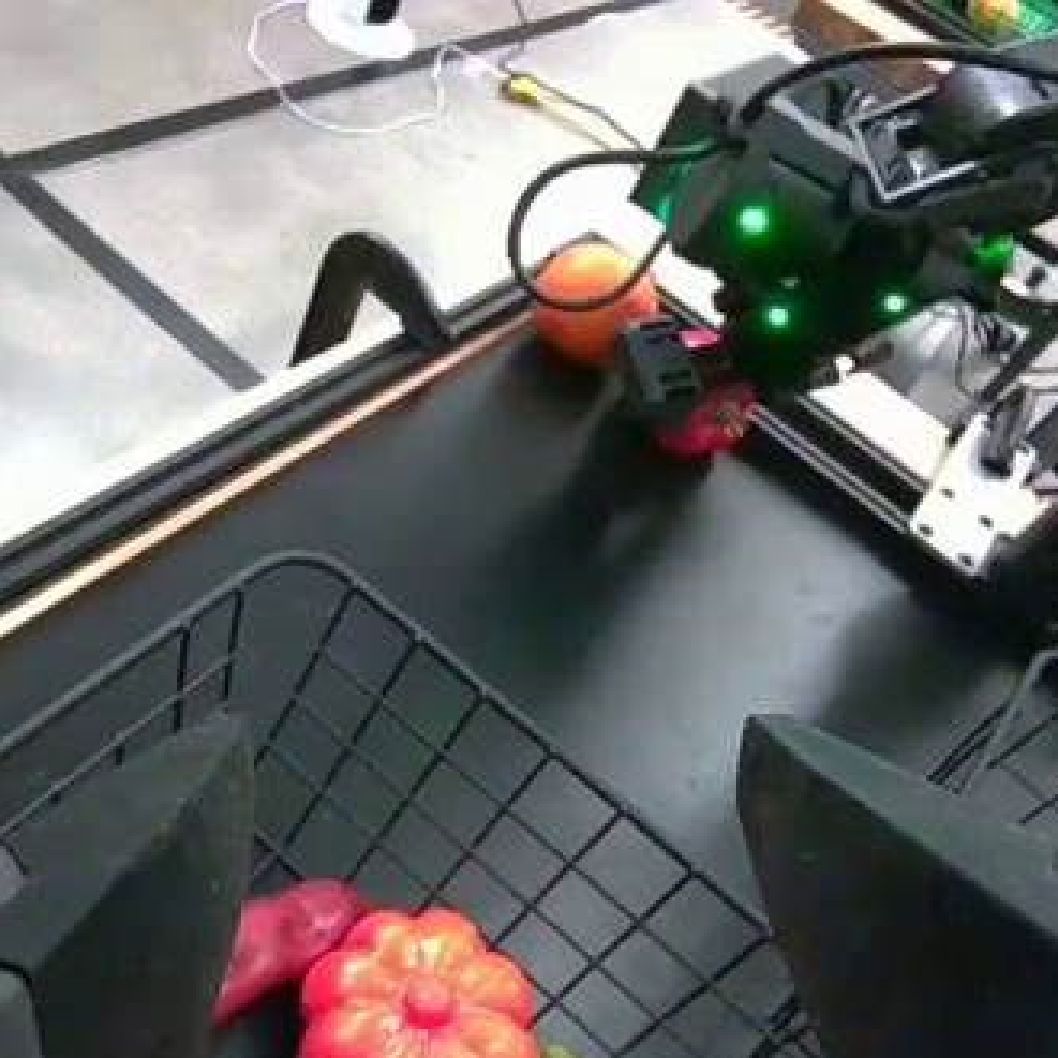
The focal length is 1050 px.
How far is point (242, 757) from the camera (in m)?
0.097
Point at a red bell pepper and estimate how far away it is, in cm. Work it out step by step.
Pixel: (419, 1049)
Endpoints: (303, 1033), (529, 1033)
Span in pixels = 529 − 303 = 226 px
Actual span ≈ 7.3 cm
Depth = focal length × actual span / span in pixels = 1050 × 7.3 / 226 = 33.9 cm
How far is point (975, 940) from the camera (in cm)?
6.9
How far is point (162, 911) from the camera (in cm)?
7.6
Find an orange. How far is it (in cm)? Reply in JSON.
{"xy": [590, 268], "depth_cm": 65.9}
